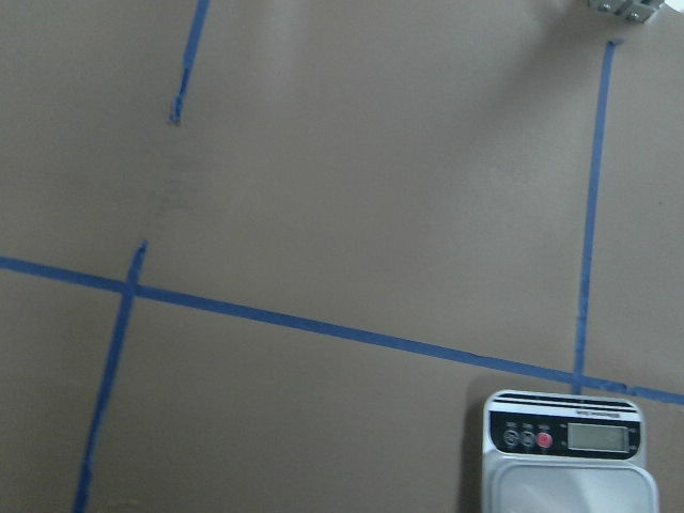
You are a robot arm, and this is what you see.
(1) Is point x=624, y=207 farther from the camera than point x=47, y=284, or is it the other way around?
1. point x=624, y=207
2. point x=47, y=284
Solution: 1. point x=624, y=207
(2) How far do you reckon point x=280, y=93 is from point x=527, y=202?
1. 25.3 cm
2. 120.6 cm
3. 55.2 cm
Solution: 1. 25.3 cm
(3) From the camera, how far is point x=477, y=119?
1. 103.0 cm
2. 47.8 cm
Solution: 2. 47.8 cm
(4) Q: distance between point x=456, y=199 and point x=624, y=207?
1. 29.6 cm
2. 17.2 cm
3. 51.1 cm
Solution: 2. 17.2 cm
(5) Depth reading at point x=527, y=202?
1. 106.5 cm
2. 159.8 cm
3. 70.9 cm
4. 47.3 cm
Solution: 4. 47.3 cm
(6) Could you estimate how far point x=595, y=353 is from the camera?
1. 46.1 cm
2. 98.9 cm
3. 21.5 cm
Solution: 1. 46.1 cm
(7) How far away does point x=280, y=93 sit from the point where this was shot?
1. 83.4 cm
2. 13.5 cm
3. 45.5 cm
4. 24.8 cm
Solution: 3. 45.5 cm
